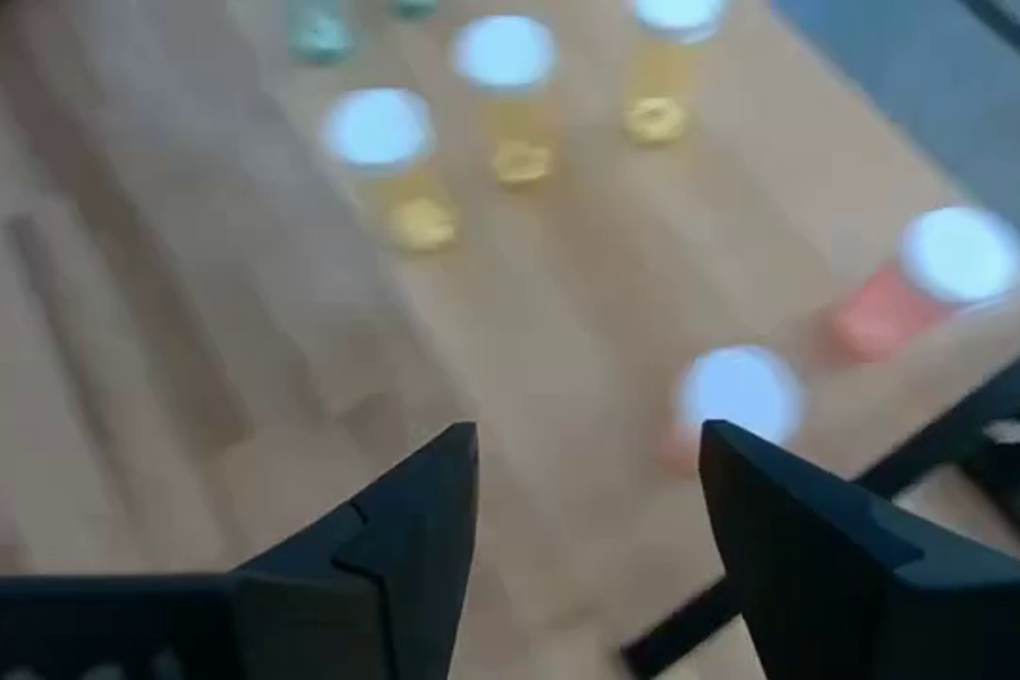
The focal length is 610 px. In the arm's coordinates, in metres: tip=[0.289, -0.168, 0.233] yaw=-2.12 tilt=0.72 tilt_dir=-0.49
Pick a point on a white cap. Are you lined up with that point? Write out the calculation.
White cap: at (964, 246)
Spot straight below the gripper: (590, 501)
Offset right in the picture ~ 0.095 m
Offset up in the picture ~ 0.054 m
Picture right, in the arm's axes = (cos(yaw), sin(yaw)) = (cos(-2.12), sin(-2.12)) = (-0.522, -0.853)
Picture up, in the arm's axes = (-sin(yaw), cos(yaw)) = (0.853, -0.522)
Move = offset right * picture right + offset up * picture up = 0.095 * (-0.522, -0.853) + 0.054 * (0.853, -0.522) = (-0.004, -0.109) m
New position = tip + move = (0.289, -0.168) + (-0.004, -0.109) = (0.285, -0.277) m
Length of the move = sqrt((-0.004)**2 + (-0.109)**2) = 0.109 m
Lined up (within 0.02 m)? 0.109 >= 0.02, so no
